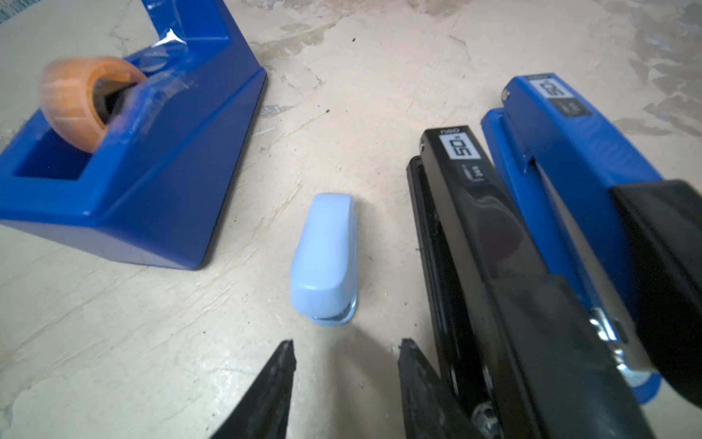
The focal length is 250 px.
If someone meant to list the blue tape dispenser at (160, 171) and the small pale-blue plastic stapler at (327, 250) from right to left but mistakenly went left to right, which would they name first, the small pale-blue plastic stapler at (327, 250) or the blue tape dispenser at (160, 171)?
the blue tape dispenser
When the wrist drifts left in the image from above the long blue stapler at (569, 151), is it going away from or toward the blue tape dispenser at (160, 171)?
toward
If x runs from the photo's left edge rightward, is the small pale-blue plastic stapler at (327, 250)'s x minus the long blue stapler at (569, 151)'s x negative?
yes
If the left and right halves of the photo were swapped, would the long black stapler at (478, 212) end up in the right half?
no
